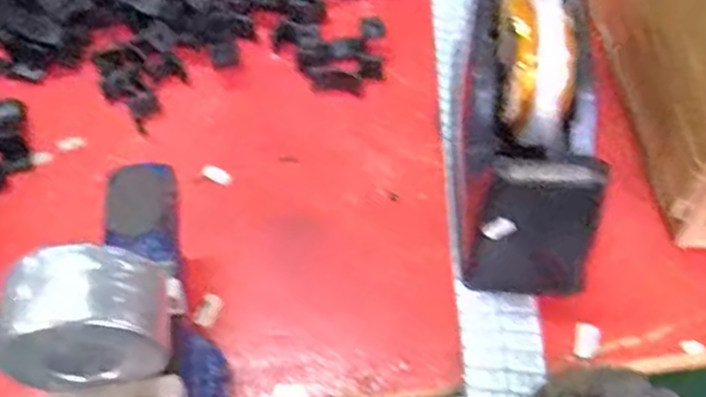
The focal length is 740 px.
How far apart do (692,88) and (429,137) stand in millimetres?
167

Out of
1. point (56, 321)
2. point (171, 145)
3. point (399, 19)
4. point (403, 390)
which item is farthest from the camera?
point (399, 19)

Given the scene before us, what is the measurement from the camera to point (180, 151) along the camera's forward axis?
500mm

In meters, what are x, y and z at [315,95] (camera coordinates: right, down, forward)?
(-0.027, -0.073, 0.523)

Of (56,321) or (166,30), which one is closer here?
(56,321)

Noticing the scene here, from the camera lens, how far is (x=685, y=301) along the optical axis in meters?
0.420

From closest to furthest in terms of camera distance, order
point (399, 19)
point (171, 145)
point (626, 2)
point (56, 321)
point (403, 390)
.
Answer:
1. point (56, 321)
2. point (403, 390)
3. point (626, 2)
4. point (171, 145)
5. point (399, 19)

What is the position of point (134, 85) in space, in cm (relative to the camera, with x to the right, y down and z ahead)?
(-15.4, -8.0, 52.0)

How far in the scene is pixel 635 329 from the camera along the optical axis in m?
0.413

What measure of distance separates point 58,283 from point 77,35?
0.319 meters

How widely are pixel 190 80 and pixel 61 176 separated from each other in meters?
0.112

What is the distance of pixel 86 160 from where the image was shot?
498 millimetres

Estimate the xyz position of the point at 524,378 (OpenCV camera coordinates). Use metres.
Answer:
(0.090, 0.095, 0.393)

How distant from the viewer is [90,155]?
500mm

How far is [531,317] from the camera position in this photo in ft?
1.356

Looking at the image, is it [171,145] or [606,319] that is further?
[171,145]

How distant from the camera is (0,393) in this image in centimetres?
40.7

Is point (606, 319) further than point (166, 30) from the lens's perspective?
No

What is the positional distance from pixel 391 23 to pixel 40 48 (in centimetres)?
26.0

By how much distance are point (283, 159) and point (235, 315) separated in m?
0.119

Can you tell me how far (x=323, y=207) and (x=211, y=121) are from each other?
109 millimetres

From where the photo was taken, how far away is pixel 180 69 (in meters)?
0.531

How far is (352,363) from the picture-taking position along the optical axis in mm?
406
